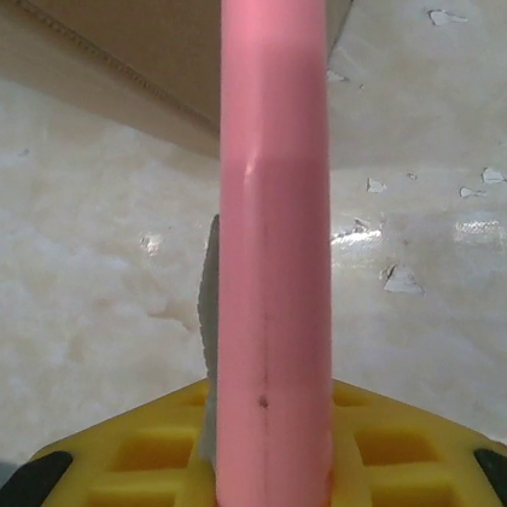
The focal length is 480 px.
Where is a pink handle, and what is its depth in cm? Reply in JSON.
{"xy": [275, 455], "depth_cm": 5.2}
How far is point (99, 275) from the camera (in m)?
0.252
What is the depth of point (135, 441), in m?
0.070
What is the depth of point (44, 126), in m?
0.269
